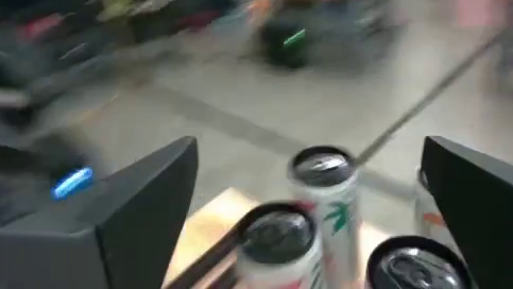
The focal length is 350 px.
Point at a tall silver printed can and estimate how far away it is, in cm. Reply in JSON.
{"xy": [279, 253], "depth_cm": 21.3}
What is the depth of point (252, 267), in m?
0.20
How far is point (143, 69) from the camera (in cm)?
457.2
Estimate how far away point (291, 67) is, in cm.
371.9
